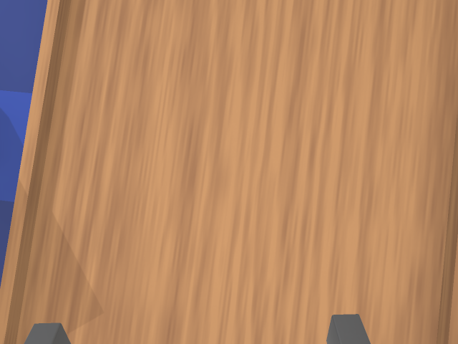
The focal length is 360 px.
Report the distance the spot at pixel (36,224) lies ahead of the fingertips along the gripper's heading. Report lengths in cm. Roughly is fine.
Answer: 7
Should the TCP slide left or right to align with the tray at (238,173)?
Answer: right
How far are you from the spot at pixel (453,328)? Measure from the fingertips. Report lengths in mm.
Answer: 112
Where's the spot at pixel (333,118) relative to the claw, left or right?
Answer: right
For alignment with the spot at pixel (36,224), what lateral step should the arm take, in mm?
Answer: left by 82
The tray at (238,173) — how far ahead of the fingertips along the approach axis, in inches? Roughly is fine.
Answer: 3
